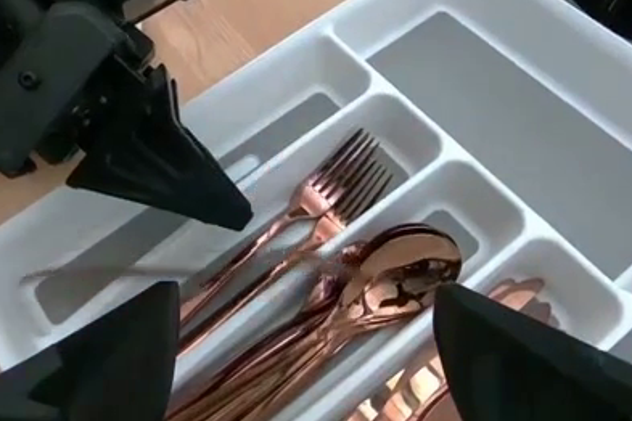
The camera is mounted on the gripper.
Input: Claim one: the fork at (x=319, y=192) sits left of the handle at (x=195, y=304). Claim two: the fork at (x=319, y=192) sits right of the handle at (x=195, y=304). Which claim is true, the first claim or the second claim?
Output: the second claim
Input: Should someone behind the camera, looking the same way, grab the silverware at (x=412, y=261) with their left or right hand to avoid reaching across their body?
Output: right
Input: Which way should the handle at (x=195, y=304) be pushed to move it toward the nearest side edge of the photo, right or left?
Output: left
